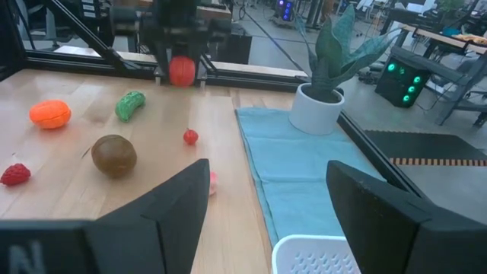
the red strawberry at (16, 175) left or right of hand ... left
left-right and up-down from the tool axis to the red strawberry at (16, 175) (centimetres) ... 28.2 to the left, 9.3 down
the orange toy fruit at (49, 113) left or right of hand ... left
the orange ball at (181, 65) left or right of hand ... left
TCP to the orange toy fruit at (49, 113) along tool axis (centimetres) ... 26.9
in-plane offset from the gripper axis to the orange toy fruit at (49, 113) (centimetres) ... 30.8 to the left, 4.6 down
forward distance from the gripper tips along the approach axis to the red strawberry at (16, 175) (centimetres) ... 16.2
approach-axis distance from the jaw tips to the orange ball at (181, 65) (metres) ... 0.283
